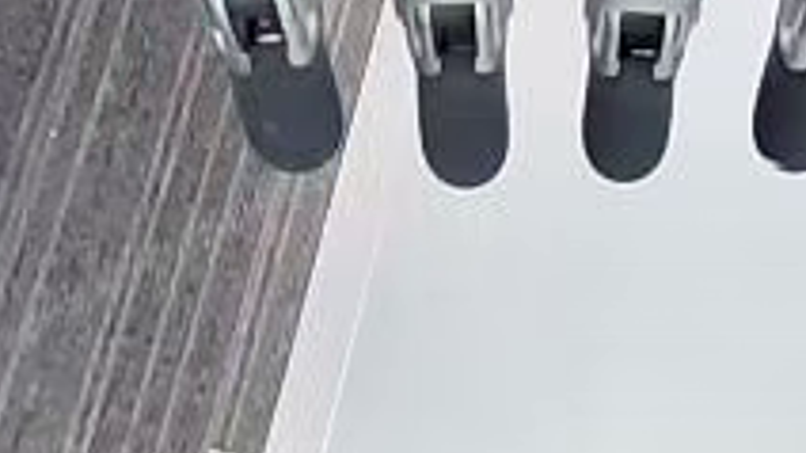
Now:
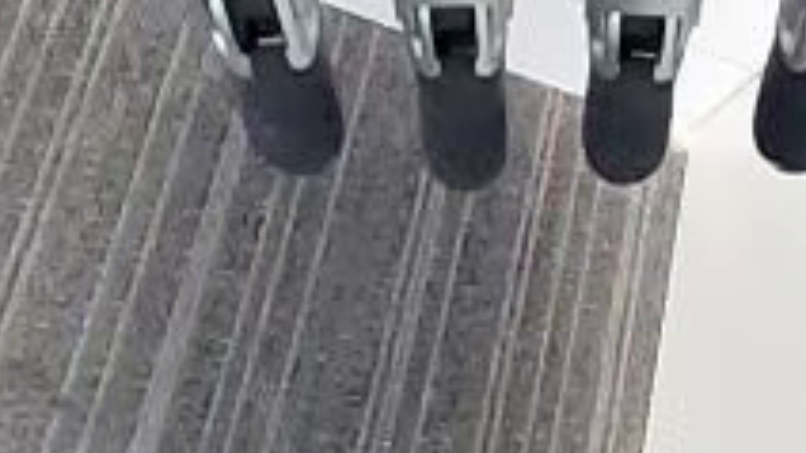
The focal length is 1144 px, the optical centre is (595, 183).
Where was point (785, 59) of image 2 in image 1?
on the gripper
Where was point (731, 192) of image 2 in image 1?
out of view
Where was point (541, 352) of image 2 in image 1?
hidden
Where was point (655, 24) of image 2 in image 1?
on the gripper
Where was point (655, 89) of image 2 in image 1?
on the gripper
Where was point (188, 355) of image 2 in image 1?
out of view
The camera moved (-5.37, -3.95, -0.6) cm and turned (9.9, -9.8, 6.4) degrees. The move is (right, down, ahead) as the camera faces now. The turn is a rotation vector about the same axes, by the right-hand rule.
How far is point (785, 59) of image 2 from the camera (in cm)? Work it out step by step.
In image 1: it moves with the camera, so can't triangulate
Depth by eye ≈ 14.7 cm
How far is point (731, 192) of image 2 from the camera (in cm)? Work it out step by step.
In image 1: out of view, so can't triangulate
Depth by eye ≈ 66.8 cm
